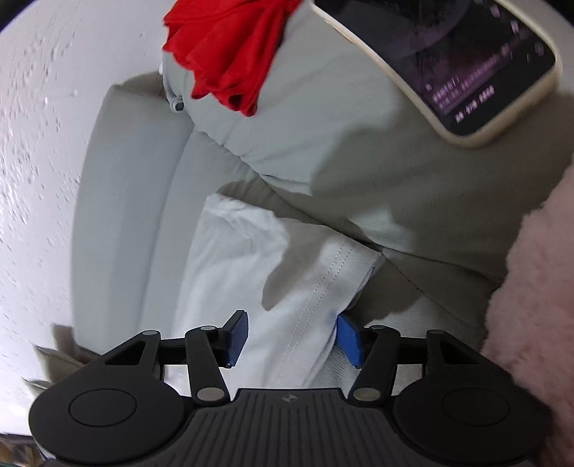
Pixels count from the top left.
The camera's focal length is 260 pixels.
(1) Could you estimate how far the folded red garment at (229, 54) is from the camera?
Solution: Approximately 7.4 inches.
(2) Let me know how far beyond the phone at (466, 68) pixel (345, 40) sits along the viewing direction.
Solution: The gap is 2.0 inches.
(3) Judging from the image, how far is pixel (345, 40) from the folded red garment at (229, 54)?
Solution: I'd say 4.6 inches.
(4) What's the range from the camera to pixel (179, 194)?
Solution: It's 18.7 inches away.
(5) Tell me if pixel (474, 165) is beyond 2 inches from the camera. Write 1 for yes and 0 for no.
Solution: 1
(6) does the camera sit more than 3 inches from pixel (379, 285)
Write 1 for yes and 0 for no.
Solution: 1
